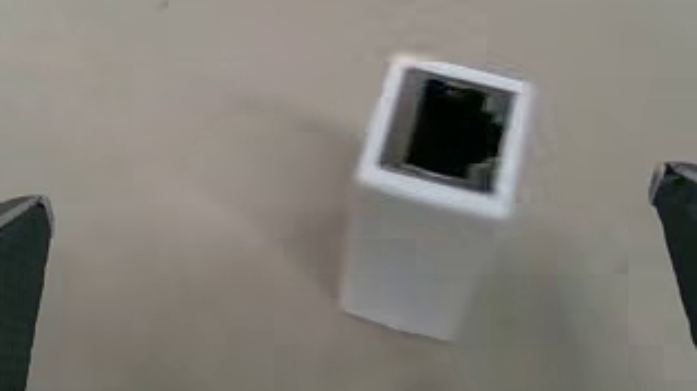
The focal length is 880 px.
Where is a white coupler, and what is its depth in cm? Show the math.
Pixel: (445, 193)
Opposite edges: (355, 181), (508, 216)
Span in the image = sqrt((508 - 355)**2 + (216 - 181)**2) = 157 px
Real span ~ 1.7 cm
Depth = focal length * real span / span in the image = 880 * 1.7 / 157 = 9.5 cm
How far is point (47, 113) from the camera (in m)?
0.143
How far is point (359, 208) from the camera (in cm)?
10.2
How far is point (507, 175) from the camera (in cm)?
9.6
